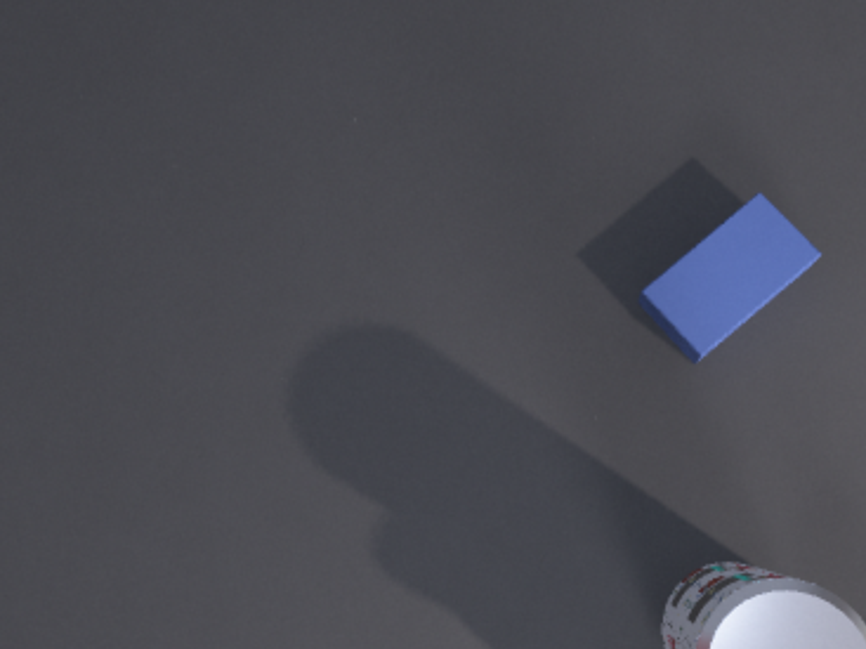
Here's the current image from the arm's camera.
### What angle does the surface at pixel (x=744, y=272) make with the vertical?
~90 degrees

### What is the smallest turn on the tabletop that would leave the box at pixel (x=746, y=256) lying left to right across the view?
~39 degrees

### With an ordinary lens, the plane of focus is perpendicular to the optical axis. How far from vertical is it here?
~75 degrees

